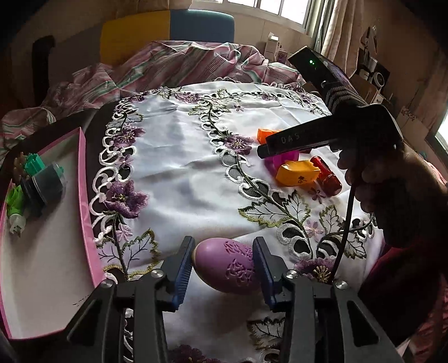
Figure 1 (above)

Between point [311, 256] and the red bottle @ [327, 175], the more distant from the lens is the red bottle @ [327, 175].
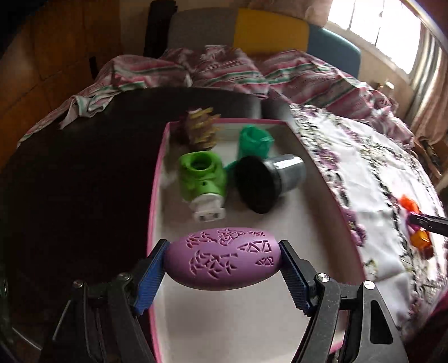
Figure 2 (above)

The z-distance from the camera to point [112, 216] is 0.172 metres.
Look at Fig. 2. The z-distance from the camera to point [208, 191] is 0.154 metres.
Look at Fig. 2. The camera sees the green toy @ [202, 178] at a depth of 0.160 metres.
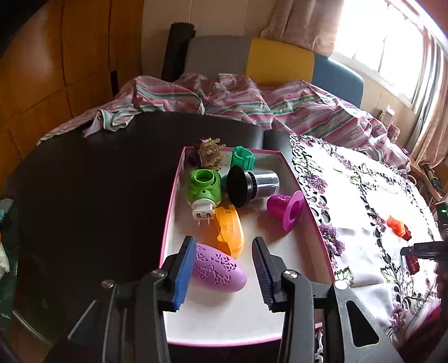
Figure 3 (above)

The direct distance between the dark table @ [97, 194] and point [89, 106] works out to 0.905 metres.
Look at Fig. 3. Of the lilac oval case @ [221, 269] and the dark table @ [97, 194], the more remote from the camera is the dark table.
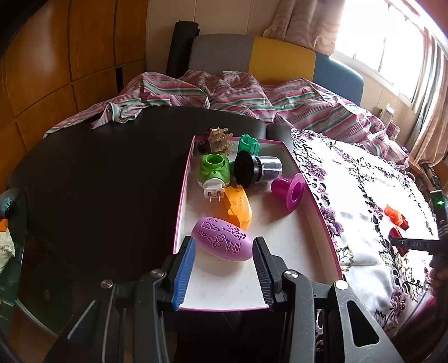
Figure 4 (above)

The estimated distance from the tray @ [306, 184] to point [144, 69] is 1.521 metres.
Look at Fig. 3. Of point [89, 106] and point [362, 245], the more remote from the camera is point [89, 106].
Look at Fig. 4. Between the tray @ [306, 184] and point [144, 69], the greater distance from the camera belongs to point [144, 69].
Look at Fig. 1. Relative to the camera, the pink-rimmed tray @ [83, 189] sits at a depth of 0.154 metres.
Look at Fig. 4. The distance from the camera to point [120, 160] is 0.317 metres.
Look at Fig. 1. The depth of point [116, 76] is 0.514 metres.
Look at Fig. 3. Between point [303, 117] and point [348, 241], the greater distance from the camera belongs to point [303, 117].
